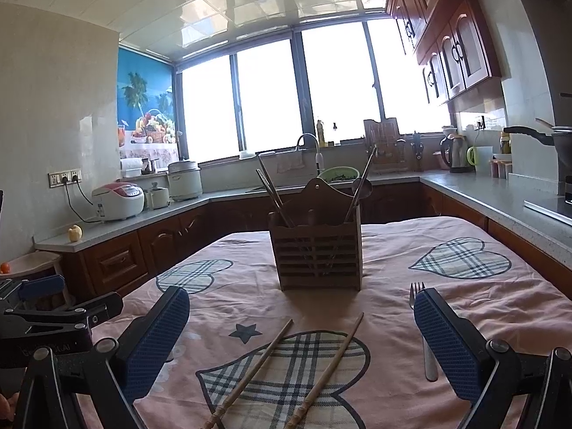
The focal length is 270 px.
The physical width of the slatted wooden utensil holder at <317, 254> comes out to 14.9 cm.
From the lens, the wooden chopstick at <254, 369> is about 25.9 cm away.
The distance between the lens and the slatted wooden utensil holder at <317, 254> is 43.6 cm.
